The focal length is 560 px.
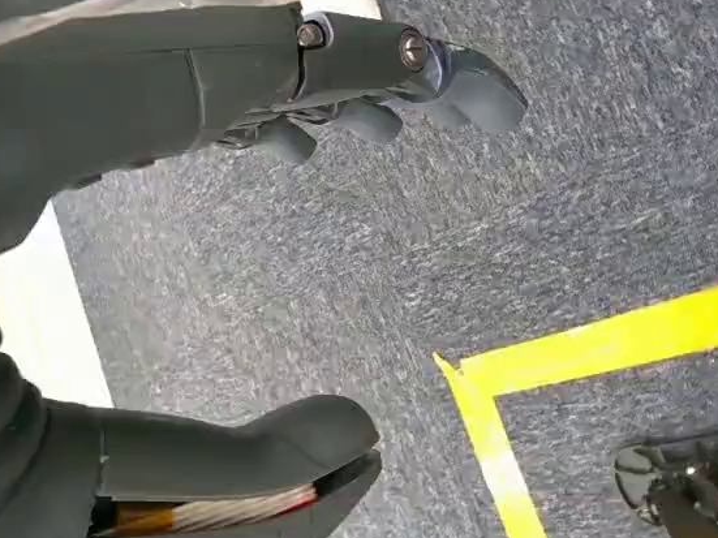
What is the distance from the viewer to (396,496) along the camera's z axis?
91.9cm

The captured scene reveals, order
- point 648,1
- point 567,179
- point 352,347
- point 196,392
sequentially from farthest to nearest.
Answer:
point 196,392, point 352,347, point 567,179, point 648,1

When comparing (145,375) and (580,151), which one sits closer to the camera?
(580,151)

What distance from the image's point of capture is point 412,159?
2.539 ft

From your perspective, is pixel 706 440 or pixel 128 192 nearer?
pixel 706 440

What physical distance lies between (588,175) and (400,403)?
0.45 meters

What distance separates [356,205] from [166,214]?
21.36 inches

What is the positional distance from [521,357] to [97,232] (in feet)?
3.76

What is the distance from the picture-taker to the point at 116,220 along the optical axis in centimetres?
135.7

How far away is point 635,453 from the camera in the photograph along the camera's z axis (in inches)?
24.93

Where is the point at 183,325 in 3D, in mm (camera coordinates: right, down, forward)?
(-387, 124, 1250)

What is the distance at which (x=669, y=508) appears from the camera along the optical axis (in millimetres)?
521

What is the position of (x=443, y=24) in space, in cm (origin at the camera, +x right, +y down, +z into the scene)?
(10.8, -31.3, 70.0)

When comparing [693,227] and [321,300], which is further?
[321,300]

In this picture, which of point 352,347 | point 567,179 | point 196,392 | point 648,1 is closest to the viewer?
point 648,1

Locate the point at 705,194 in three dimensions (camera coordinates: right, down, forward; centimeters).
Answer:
(35.1, -7.5, 54.6)

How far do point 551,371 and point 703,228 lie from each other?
0.25 metres

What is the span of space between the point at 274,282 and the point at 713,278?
0.70 meters

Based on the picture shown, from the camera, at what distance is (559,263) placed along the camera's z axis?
0.66 meters

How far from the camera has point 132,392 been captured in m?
1.46

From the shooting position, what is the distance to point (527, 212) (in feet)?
2.22

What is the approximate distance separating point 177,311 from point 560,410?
0.86m

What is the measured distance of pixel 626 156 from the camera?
1.931 feet
